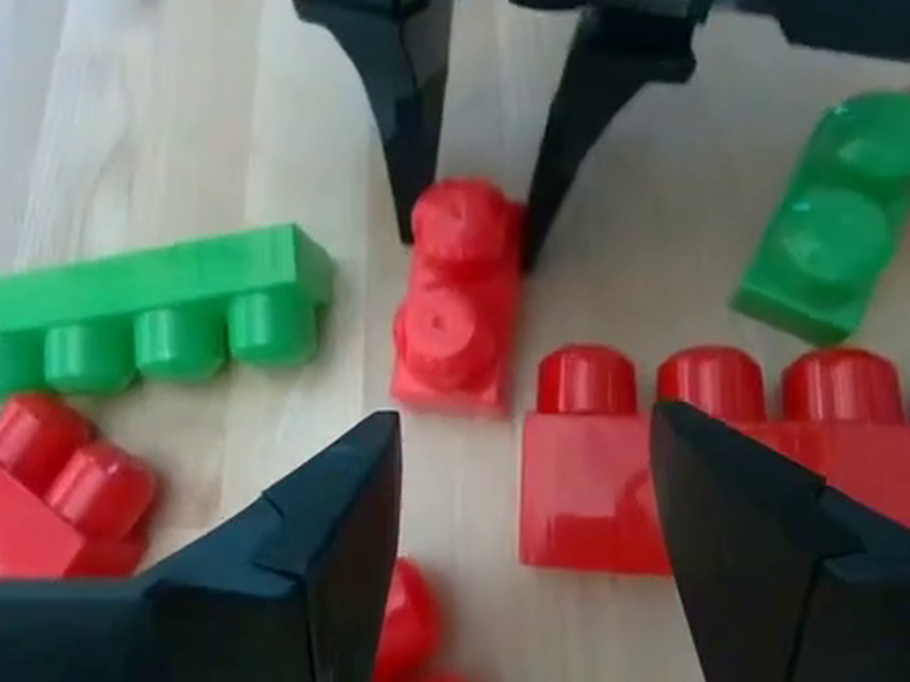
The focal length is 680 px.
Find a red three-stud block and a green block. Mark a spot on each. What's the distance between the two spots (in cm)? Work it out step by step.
Red three-stud block: at (49, 494), depth ≈ 19.4 cm
Green block: at (829, 241), depth ≈ 16.4 cm
Offset in the image plane ≈ 21.9 cm
Depth offset = 19.4 − 16.4 = 3.0 cm
Total distance = √(offset in the image plane² + depth offset²) = √(21.9² + 3.0²) = 22.1 cm
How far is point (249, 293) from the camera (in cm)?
20.1
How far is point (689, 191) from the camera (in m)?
0.215
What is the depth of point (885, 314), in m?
0.192
